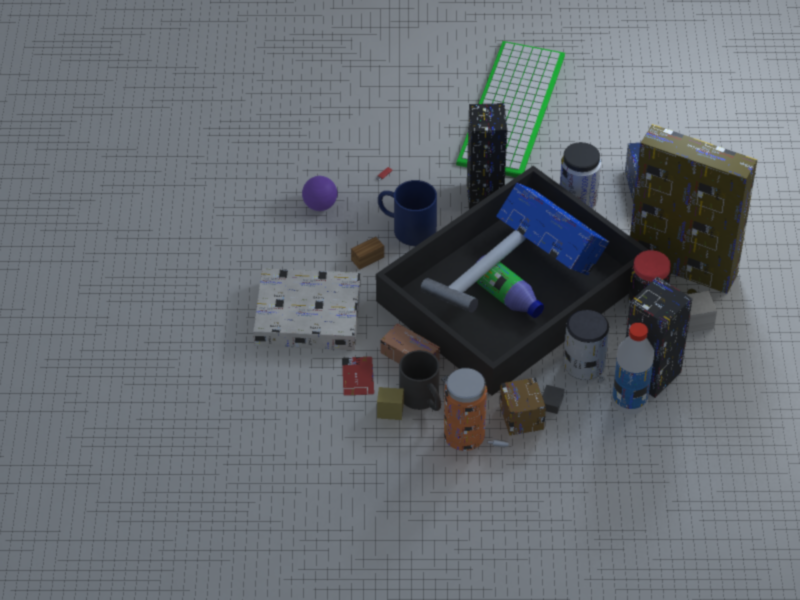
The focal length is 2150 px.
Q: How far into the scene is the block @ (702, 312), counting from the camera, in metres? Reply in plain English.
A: It's 3.83 metres away.
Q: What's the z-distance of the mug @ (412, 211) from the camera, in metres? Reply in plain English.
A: About 3.93 metres from the camera.
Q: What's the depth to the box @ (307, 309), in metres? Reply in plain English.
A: Around 3.84 metres.
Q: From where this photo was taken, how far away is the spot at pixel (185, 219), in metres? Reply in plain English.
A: I'd say 4.05 metres.
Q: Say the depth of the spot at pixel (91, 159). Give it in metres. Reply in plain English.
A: 4.15 metres from the camera.
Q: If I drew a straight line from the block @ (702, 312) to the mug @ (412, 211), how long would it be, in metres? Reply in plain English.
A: Close to 0.56 metres.
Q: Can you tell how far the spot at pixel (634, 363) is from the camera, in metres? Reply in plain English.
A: About 3.64 metres.
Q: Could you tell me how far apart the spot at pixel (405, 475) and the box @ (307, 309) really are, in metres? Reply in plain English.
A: Close to 0.38 metres.
